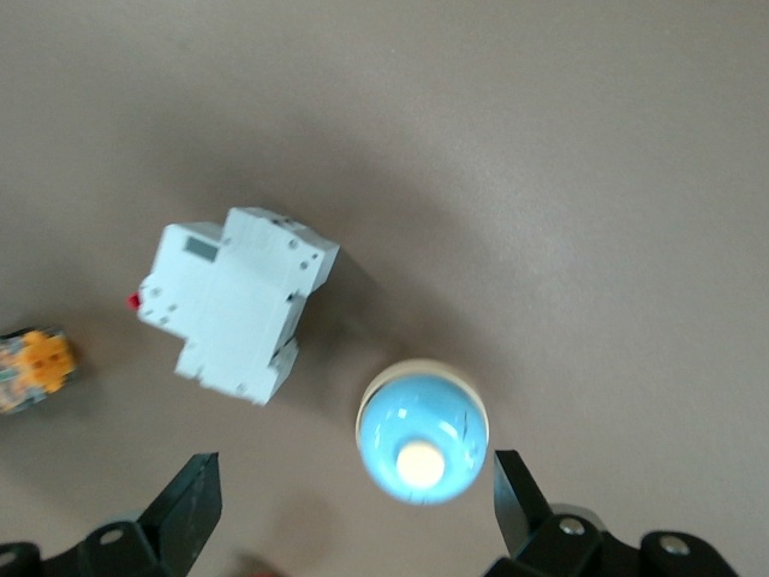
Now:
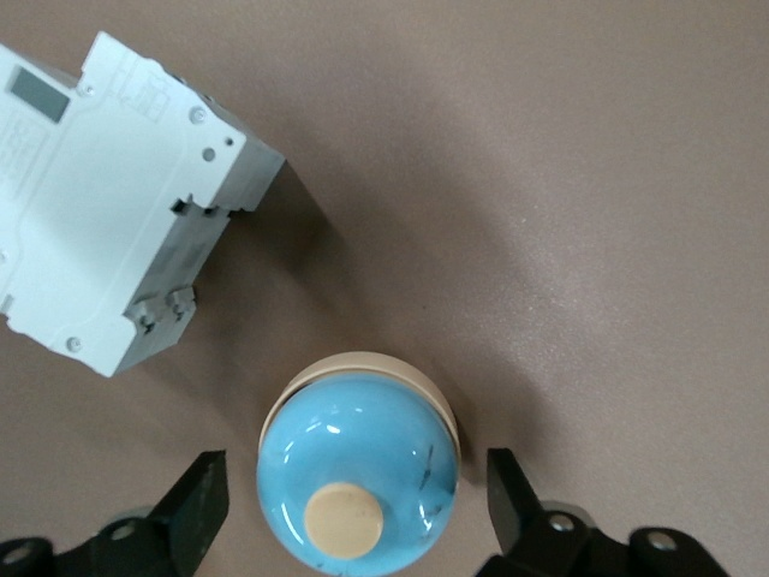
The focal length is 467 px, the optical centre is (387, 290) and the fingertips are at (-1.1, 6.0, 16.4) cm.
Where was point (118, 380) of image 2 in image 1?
[268, 404]
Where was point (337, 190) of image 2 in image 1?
[374, 257]
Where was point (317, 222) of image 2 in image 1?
[364, 279]
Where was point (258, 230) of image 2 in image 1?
[328, 292]
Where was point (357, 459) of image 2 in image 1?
[421, 428]
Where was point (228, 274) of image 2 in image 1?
[314, 324]
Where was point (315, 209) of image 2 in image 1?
[361, 271]
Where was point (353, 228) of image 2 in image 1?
[389, 280]
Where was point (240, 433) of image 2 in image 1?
[341, 426]
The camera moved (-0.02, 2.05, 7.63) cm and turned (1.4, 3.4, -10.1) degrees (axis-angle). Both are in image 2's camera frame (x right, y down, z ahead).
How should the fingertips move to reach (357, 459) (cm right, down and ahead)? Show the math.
In image 1: (421, 428)
Lens distortion: small
Without the rotation = (421, 428) rotated by (-1.4, -3.4, 10.1) degrees = (368, 442)
Shift in y = 442 - 459 = -17 px
Pixels from centre = 442 - 290 = 152 px
Depth = (focal length * move down - pixels from centre * move ahead) / shift = (467 * 2.05 - 152 * 7.63) / (-17) = (957.35 - 1159.76) / (-17) = -202.41 / (-17) = 11.9 cm
Right of the camera = (x - centre x) * depth / focal length = (357 - 387) * 11.9 / 467 = -0.8 cm
Down from the camera = (y - centre y) * depth / focal length = (459 - 290) * 11.9 / 467 = 4.3 cm
Offset = (right, down, depth) - fingertips = (-0.8, 4.3, 11.9) - (-1.1, 6.0, 16.4) = (0.3, -1.7, -4.5) cm
Would the fingertips close on that exact spot? no
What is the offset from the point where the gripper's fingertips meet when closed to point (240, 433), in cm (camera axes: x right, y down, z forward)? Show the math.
In image 1: (341, 426)
Lens distortion: small
Without the rotation = (341, 426) rotated by (-1.4, -3.4, 10.1) degrees = (288, 427)
Shift in x = 288 - 240 = 48 px
Pixels from centre = 288 - 387 = -99 px
Depth = (focal length * move right - pixels from centre * move ahead) / shift = (467 * (-0.02) - (-99) * 7.63) / 48 = (-9.34 - (-755.37)) / 48 = 746.03 / 48 = 15.5 cm
Right of the camera = (x - centre x) * depth / focal length = (240 - 387) * 15.5 / 467 = -4.9 cm
Down from the camera = (y - centre y) * depth / focal length = (433 - 290) * 15.5 / 467 = 4.7 cm
Offset = (right, down, depth) - fingertips = (-4.9, 4.7, 15.5) - (-1.1, 6.0, 16.4) = (-3.8, -1.3, -0.9) cm
Would the fingertips close on that exact spot? maybe
